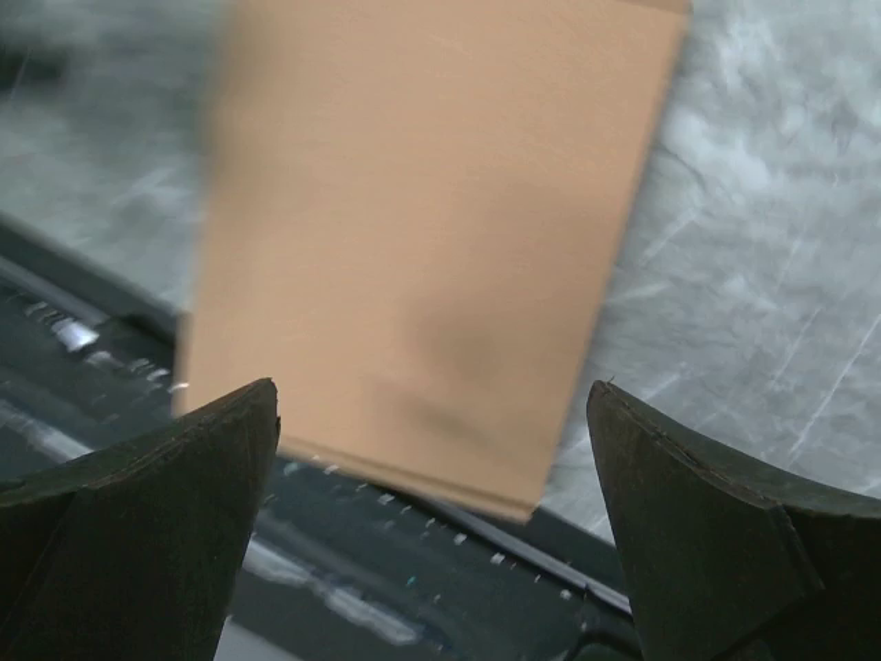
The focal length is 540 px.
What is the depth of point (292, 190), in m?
0.208
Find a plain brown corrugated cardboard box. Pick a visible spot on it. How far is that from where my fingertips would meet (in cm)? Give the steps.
Where the fingertips would meet: at (431, 394), depth ≈ 14.9 cm
Plain brown corrugated cardboard box: at (427, 161), depth ≈ 19.9 cm
Ahead = object depth − fingertip depth = 19.9 − 14.9 = 5.0 cm
Right of the fingertips ≈ -0.3 cm
Down from the fingertips ≈ -7.9 cm
Total distance = √(ahead² + right² + down²) = √(5.0² + (-0.3)² + (-7.9)²) = 9.4 cm
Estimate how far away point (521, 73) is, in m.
0.189
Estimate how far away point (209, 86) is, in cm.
24.0
